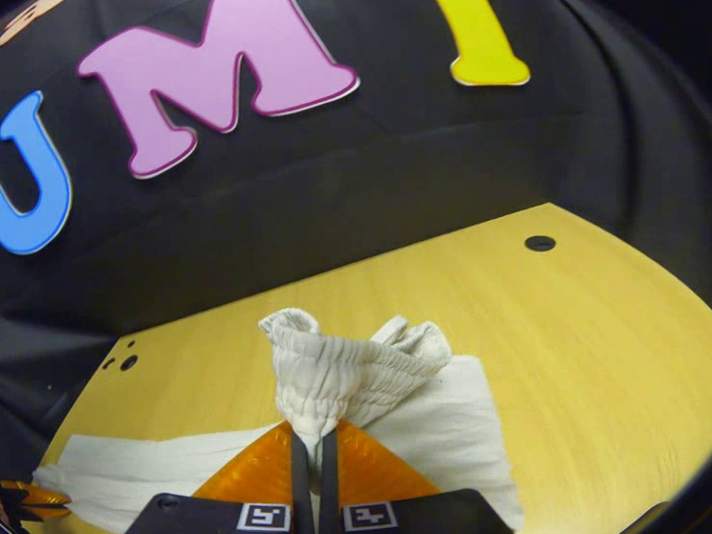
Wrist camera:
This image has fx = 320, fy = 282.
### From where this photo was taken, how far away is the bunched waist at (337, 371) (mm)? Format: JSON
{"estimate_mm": 120}

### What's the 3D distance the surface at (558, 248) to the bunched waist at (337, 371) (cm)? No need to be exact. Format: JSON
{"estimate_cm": 43}

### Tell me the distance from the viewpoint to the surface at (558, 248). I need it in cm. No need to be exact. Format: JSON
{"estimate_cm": 40}

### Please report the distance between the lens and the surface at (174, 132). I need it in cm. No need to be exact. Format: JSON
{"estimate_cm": 33}

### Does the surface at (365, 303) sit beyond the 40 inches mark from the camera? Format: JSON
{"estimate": false}

